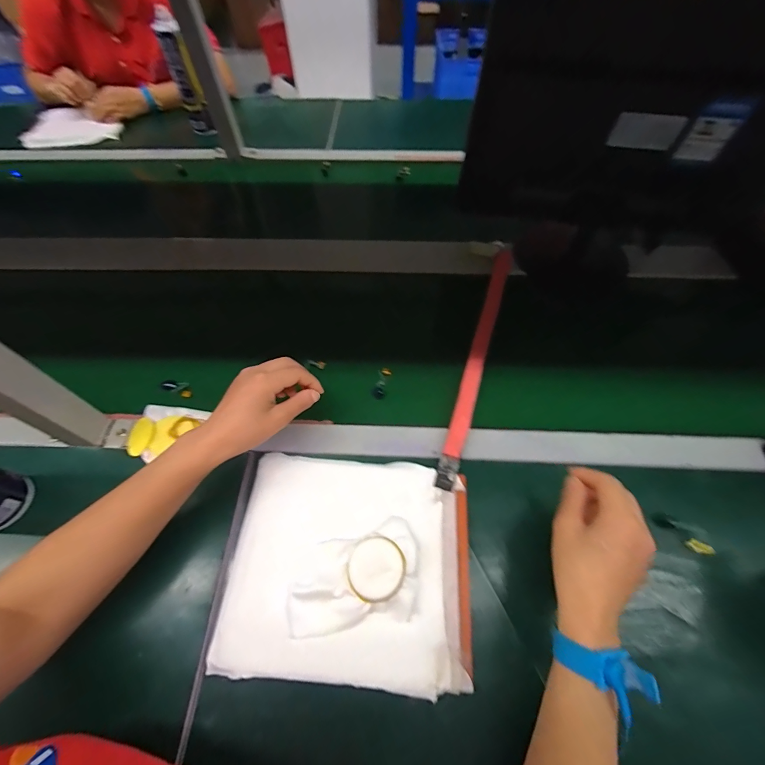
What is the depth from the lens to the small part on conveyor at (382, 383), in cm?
52.4
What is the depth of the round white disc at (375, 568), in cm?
36.2
